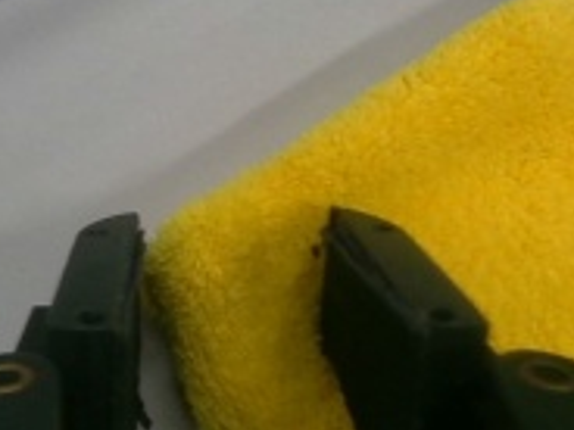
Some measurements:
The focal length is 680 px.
> What distance separates the spot at (469,241) from the camera?
a: 21.1 cm b: 39.5 cm c: 6.0 cm d: 11.3 cm
d: 11.3 cm
> Tell me the distance between the spot at (63,188) and the spot at (460,60).
a: 7.1 cm b: 10.2 cm
a: 7.1 cm
> Farther one, the spot at (235,294) or the spot at (63,188)?
a: the spot at (235,294) b: the spot at (63,188)
b: the spot at (63,188)
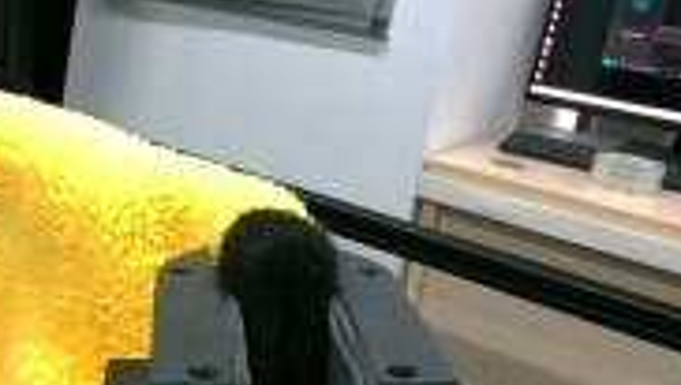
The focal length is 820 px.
> What distance separates the spot at (405,155) from the camera?
a: 390.1 cm b: 81.7 cm c: 231.6 cm d: 137.6 cm
d: 137.6 cm
> Tell me the distance between the spot at (84,356) and the spot at (342,185).
a: 131.0 cm b: 280.4 cm
a: 131.0 cm
> Farther one, the spot at (84,356) or the spot at (353,9)?
a: the spot at (353,9) b: the spot at (84,356)
a: the spot at (353,9)
